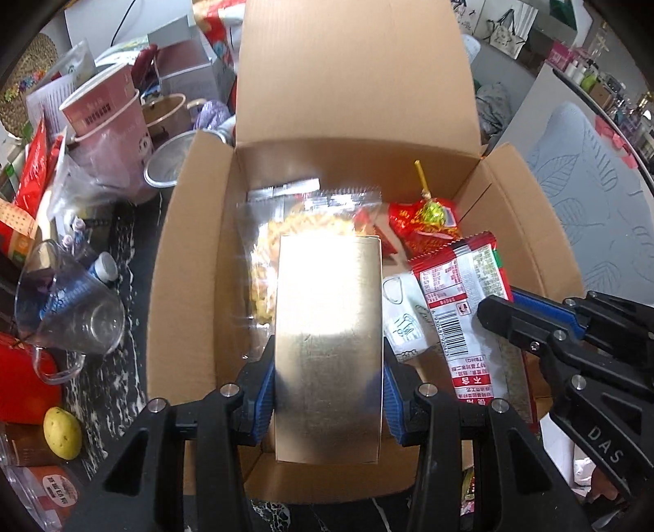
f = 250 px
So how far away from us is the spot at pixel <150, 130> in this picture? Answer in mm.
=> 212 mm.
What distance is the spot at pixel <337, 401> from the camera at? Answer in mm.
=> 90 mm.
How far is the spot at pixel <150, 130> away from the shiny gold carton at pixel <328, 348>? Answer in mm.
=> 322 mm.
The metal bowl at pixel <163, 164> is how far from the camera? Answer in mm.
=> 227 mm.
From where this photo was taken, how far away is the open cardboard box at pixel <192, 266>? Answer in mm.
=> 115 mm.
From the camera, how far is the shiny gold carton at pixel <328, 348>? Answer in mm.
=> 94 mm.
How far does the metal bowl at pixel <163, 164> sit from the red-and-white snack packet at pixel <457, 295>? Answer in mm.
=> 314 mm.
